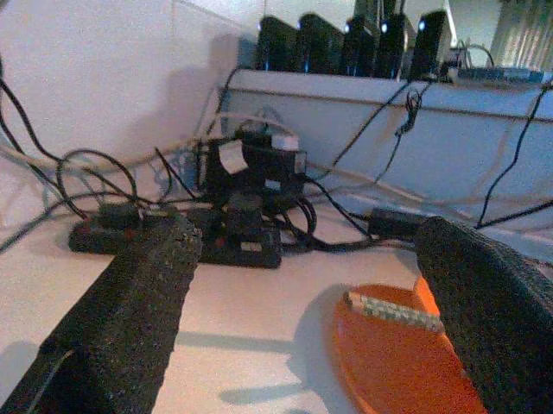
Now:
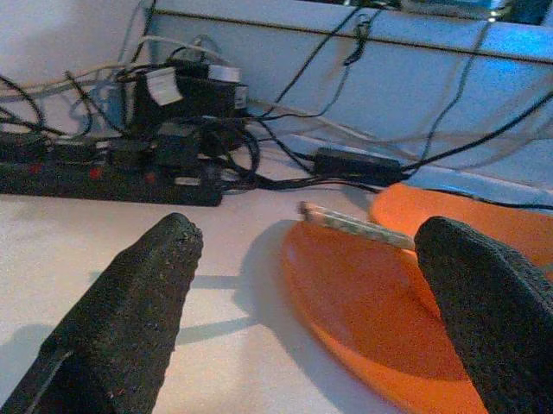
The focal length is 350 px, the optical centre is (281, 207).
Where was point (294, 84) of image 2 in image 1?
[349, 149]
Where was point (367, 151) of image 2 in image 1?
[422, 211]
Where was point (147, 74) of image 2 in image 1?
[219, 147]
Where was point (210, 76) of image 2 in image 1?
[273, 145]
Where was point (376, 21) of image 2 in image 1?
[427, 92]
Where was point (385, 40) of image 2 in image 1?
[436, 108]
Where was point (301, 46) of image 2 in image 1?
[356, 115]
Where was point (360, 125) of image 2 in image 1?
[415, 187]
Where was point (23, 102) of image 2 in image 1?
[121, 173]
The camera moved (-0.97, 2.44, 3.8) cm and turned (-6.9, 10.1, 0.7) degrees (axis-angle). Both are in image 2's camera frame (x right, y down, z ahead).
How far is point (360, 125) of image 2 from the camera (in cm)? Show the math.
In image 1: (415, 187)
Lens distortion: small
Corrected for the turn = (415, 187) rotated by (6.9, -10.1, -0.7) degrees = (349, 145)
Shift in y = 145 − 125 = 20 px
Pixels from centre = 145 − 207 = -62 px
Depth = (focal length × move down − pixels from centre × move ahead) ÷ shift = (350 × 2.44 − (-62) × 3.8) ÷ 20 = (854 − (-235.6)) ÷ 20 = 1089.6 ÷ 20 = 54.5 cm
